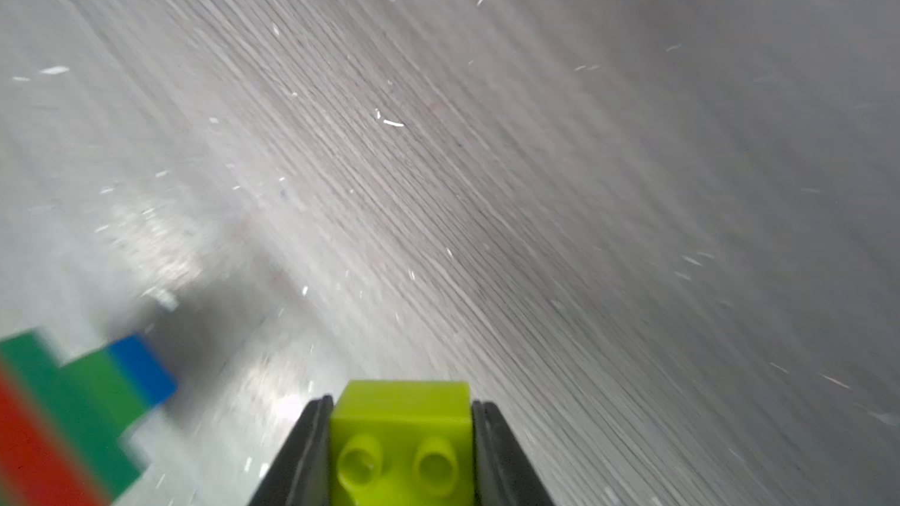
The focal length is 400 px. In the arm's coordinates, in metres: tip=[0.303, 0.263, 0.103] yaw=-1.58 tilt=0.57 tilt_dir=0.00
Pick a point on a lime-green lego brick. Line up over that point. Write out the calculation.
Lime-green lego brick: pixel (401, 458)
Going straight down, the gripper lands at: (414, 421)
Error right in the image ≈ -0.003 m
Error up in the image ≈ -0.002 m
Image right, in the arm's axes = (cos(yaw), sin(yaw)) = (cos(-1.58), sin(-1.58)) = (-0.009, -1.000)
Image up, in the arm's axes = (-sin(yaw), cos(yaw)) = (1.000, -0.009)
Move = error right × image right + error up × image up = -0.003 × (-0.009, -1.000) + (-0.002) × (1.000, -0.009) = (-0.002, 0.003) m
Target = tip + move = (0.303, 0.263) + (-0.002, 0.003) = (0.301, 0.266) m
Distance to move = √((-0.002)² + 0.003²) = 0.004 m
Lined up before moving (within 0.02 m)? 0.004 < 0.02, so yes
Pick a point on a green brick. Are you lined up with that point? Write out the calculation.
Green brick: pixel (69, 411)
Going straight down, the gripper lands at: (414, 421)
Error right in the image ≈ -0.117 m
Error up in the image ≈ -0.014 m (as if seen from straight overhead; perspective puts the point's pixel above the landing spot)
Image right, in the arm's axes = (cos(yaw), sin(yaw)) = (cos(-1.58), sin(-1.58)) = (-0.009, -1.000)
Image up, in the arm's axes = (-sin(yaw), cos(yaw)) = (1.000, -0.009)
Move = error right × image right + error up × image up = -0.117 × (-0.009, -1.000) + (-0.014) × (1.000, -0.009) = (-0.013, 0.117) m
Target = tip + move = (0.303, 0.263) + (-0.013, 0.117) = (0.290, 0.380) m
Distance to move = √((-0.013)² + 0.117²) = 0.118 m
Lined up (within 0.02 m)? 0.118 ≥ 0.02, so no
